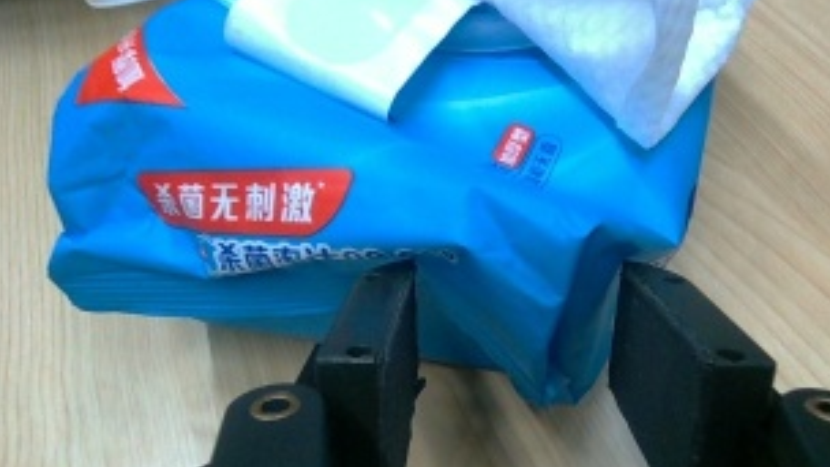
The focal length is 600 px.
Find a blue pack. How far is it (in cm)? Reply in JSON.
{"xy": [238, 192], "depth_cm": 9.7}
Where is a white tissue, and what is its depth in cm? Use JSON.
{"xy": [634, 17], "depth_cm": 9.1}
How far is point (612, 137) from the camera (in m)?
0.097
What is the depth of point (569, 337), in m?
0.096
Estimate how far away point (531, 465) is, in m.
0.139
